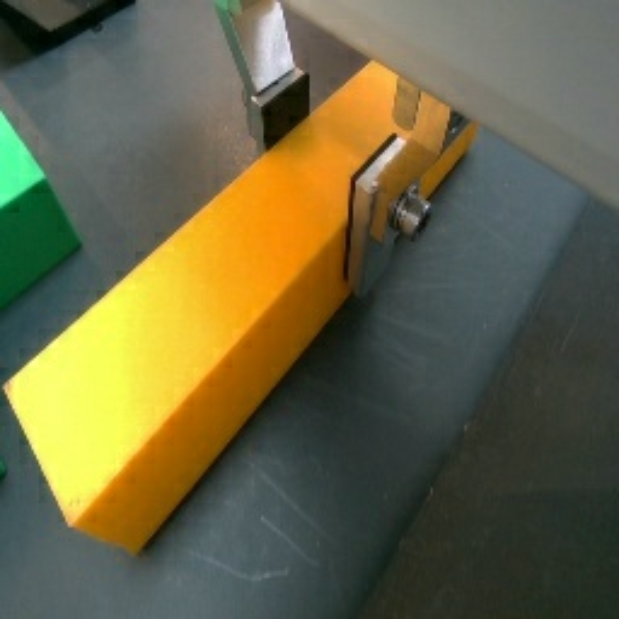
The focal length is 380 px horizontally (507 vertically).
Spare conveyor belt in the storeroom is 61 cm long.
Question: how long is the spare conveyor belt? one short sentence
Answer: The spare conveyor belt is 61 cm long.

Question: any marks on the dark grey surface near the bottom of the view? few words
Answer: Light, thin scratches

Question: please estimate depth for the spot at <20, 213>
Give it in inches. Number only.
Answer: 5.5

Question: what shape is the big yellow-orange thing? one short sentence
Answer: It's a long rectangular bar with flat sides.

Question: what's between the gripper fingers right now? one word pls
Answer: Block

